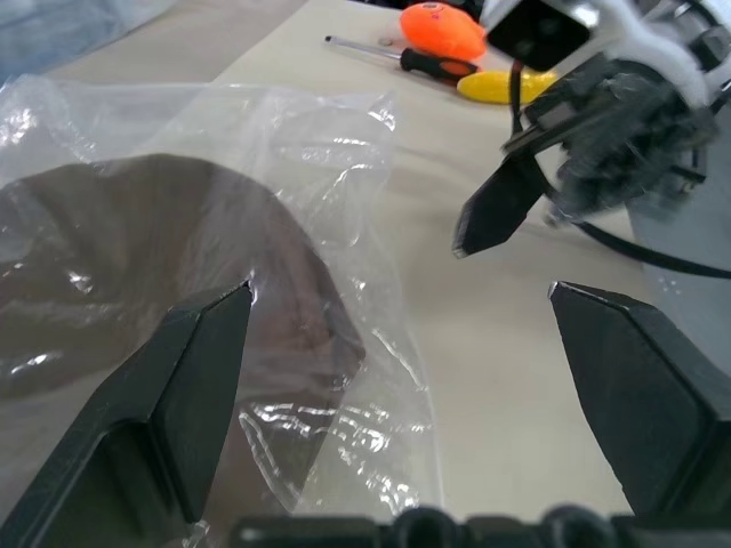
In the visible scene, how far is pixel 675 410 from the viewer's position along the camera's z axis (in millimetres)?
63

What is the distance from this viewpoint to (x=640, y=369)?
0.071m

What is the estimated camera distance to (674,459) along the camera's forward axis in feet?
0.209

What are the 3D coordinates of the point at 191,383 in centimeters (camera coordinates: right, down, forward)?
(-2.6, 1.6, 6.8)

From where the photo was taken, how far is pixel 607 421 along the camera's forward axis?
8.0 centimetres

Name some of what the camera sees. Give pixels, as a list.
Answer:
- cap (137, 262)

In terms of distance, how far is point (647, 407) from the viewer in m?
0.069

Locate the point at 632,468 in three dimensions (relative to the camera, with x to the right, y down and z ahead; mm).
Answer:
(44, 32, 73)

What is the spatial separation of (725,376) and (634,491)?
0.024 m

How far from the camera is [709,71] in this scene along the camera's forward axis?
194 millimetres

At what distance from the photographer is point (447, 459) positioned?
18.0 cm

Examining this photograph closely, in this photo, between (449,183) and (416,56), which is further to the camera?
(416,56)

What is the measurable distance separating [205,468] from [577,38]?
0.221m

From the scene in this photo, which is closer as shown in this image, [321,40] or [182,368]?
[182,368]

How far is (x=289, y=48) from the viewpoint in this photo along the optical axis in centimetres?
44.7

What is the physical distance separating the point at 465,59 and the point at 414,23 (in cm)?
7.3

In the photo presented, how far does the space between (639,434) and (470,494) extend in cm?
12.0

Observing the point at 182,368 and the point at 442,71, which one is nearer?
the point at 182,368
